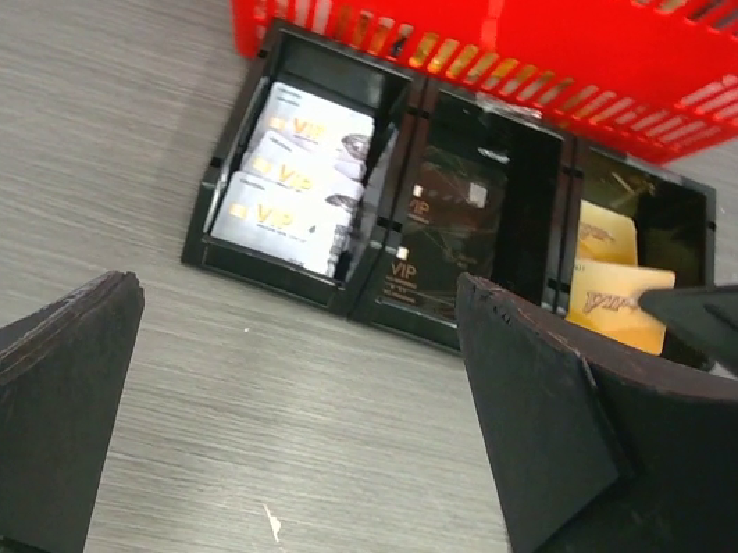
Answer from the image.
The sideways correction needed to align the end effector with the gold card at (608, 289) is 208 mm to the right.
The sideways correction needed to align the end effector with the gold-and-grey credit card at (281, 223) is 15 mm to the left.
